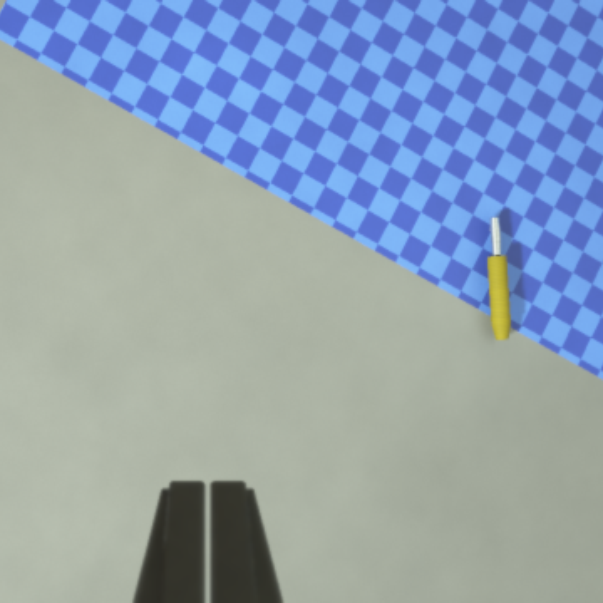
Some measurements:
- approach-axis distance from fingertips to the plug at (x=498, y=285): 23 cm
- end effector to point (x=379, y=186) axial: 24 cm
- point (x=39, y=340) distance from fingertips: 22 cm
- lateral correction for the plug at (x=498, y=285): 13 cm to the right
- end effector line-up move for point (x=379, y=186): 8 cm to the right; 1 cm up
